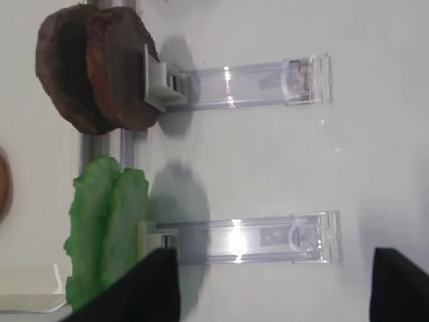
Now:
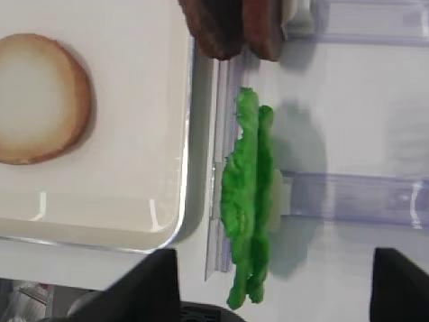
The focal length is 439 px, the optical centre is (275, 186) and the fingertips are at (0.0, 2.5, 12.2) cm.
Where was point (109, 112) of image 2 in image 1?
[21, 192]
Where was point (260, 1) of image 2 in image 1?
[103, 85]
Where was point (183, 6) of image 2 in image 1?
[50, 96]
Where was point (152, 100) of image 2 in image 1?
[57, 176]
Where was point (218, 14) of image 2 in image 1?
[82, 99]
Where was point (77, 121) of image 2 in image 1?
out of view
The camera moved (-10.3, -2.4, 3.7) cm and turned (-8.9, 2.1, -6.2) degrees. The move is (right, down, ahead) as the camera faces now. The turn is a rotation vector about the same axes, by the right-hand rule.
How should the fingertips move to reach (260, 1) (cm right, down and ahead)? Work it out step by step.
Match in image 1: (103, 85)
Lens distortion: small
Without the rotation = (103, 85) rotated by (8.9, -2.1, 6.2) degrees = (91, -13)
Parallax in x = 91 - 260 = -169 px
Pixels from centre = 91 - 275 = -184 px
Depth = (focal length * move right - pixels from centre * move ahead) / parallax = (439 * (-10.3) - (-184) * 3.7) / (-169) = (-4521.7 - (-680.8)) / (-169) = -3840.9 / (-169) = 22.7 cm
Right of the camera = (x - centre x) * depth / focal length = (260 - 275) * 22.7 / 439 = -0.8 cm
Down from the camera = (y - centre y) * depth / focal length = (1 - 186) * 22.7 / 439 = -9.6 cm
Offset = (right, down, depth) - fingertips = (-0.8, -9.6, 22.7) - (0.0, 2.5, 12.2) = (-0.8, -12.1, 10.5) cm
If I closed now, would that point be between the fingertips? no
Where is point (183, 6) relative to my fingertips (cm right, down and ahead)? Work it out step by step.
Match in image 1: (50, 96)
Lens distortion: small
Without the rotation = (50, 96) rotated by (8.9, -2.1, 6.2) degrees = (33, -8)
Parallax in x = 33 - 183 = -150 px
Pixels from centre = 33 - 275 = -242 px
Depth = (focal length * move right - pixels from centre * move ahead) / parallax = (439 * (-10.3) - (-242) * 3.7) / (-150) = (-4521.7 - (-895.4)) / (-150) = -3626.3 / (-150) = 24.2 cm
Right of the camera = (x - centre x) * depth / focal length = (183 - 275) * 24.2 / 439 = -5.1 cm
Down from the camera = (y - centre y) * depth / focal length = (6 - 186) * 24.2 / 439 = -9.9 cm
Offset = (right, down, depth) - fingertips = (-5.1, -9.9, 24.2) - (0.0, 2.5, 12.2) = (-5.1, -12.4, 12.0) cm
If I closed now, would that point be between the fingertips? no
